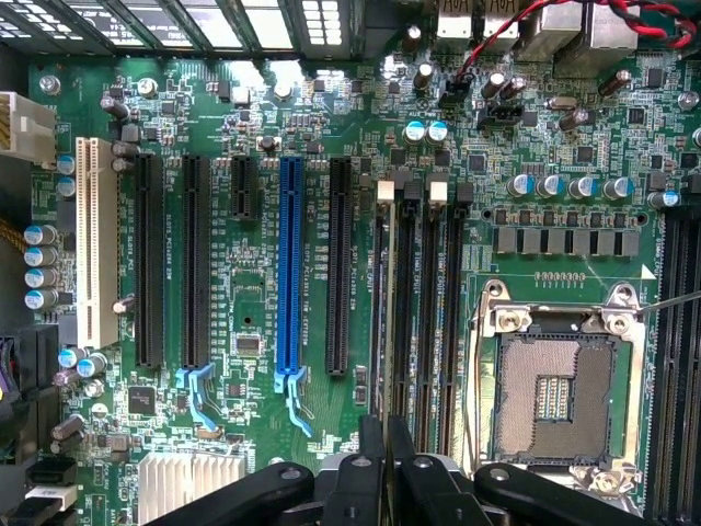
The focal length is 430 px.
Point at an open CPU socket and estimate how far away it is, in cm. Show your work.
Pixel: (553, 399)
Edge pixels: (467, 382), (642, 390)
Span in pixels = √((642 - 467)² + (390 - 382)²) = 175 px
Physical span ≈ 7.8 cm
Distance from the camera = focal length · physical span / span in pixels = 430 · 7.8 / 175 = 19.2 cm
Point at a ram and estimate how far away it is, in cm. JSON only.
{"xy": [382, 318], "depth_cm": 18.9}
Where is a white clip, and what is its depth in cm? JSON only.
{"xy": [385, 191], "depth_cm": 16.8}
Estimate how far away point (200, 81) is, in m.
0.185
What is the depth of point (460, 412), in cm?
19.1
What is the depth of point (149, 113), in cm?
18.6
